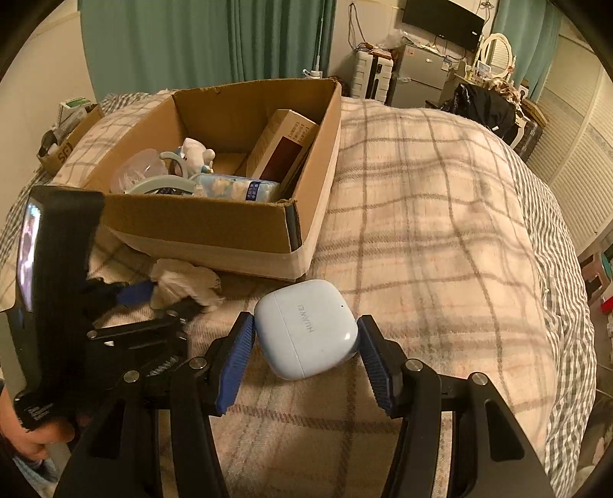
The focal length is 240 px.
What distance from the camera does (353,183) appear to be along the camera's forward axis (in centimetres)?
24.8

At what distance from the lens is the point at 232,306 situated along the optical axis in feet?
0.618

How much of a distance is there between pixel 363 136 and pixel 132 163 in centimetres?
27.4

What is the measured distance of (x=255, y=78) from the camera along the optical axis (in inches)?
69.30

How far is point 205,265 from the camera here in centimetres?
17.9

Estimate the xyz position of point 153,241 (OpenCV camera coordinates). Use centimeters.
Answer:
(-12.2, -1.2, 16.1)

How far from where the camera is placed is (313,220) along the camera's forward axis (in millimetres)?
160

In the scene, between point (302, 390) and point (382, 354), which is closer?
point (382, 354)

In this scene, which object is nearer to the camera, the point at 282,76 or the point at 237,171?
the point at 237,171

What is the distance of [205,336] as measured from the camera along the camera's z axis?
0.554 ft

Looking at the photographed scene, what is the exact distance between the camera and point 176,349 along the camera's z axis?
113mm

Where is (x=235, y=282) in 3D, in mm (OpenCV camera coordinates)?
(-62, 22, 201)

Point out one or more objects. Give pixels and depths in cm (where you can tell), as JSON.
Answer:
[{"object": "brown carton", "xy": [284, 145], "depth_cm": 16.3}, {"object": "pale blue earbud case", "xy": [307, 330], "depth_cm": 10.5}, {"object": "smaller open box", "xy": [65, 149]}, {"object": "plaid blanket", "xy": [441, 214], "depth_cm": 19.6}, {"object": "clear plastic container", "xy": [138, 168]}, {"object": "blue-and-white pack", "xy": [238, 189], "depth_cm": 15.6}]

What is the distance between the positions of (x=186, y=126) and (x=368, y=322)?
32.3cm

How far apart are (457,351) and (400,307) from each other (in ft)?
0.155

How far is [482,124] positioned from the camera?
0.826m

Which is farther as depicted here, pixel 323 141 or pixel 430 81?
pixel 430 81

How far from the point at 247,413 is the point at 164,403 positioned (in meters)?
0.061
